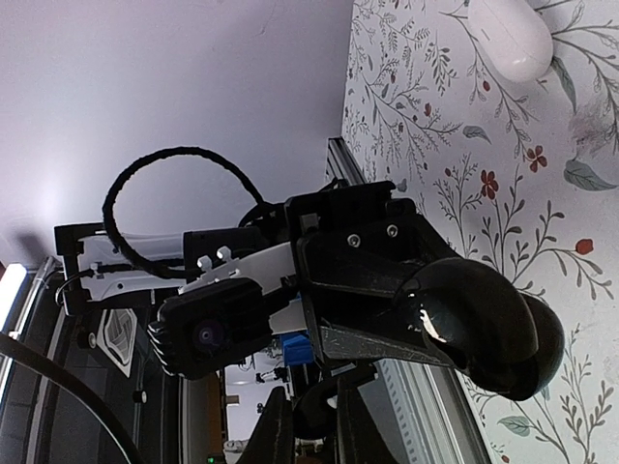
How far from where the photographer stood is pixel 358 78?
0.419m

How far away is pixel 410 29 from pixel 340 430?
0.312 m

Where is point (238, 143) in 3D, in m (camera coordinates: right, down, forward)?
(-0.136, -0.162, 0.597)

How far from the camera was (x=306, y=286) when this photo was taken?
6.41 inches

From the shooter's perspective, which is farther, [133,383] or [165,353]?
[133,383]

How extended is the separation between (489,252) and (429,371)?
14.7 centimetres

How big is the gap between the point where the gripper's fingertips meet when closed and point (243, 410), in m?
3.503

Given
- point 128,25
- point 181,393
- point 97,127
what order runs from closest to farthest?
1. point 128,25
2. point 97,127
3. point 181,393

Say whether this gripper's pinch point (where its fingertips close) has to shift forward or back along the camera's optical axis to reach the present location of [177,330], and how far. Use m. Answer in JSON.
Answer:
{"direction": "forward", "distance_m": 0.030}

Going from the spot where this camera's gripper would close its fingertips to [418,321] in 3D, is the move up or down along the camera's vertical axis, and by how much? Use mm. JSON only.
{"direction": "up", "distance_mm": 28}

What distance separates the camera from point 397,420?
35.1 cm

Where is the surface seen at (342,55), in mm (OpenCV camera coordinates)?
(55, -300, 514)

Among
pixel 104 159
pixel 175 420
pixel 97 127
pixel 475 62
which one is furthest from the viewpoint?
pixel 175 420

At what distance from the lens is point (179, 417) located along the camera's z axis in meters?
3.438

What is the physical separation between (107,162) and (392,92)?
54.7 cm

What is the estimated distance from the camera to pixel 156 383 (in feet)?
12.033

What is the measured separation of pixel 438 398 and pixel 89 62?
690mm

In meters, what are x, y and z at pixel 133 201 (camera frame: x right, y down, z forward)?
(-0.373, -0.059, 0.627)

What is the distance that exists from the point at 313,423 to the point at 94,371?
13.949 ft

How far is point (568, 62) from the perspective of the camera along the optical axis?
0.111 m

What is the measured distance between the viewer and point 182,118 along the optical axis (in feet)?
1.773

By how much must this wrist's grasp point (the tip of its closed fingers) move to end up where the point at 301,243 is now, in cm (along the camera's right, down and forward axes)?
(-0.6, -4.6, 6.4)

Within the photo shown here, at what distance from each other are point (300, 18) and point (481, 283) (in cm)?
53.1

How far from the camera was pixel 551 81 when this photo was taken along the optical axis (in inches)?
4.89

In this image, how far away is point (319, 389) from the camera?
0.285ft

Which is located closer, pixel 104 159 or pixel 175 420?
pixel 104 159

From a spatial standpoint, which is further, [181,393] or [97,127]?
[181,393]
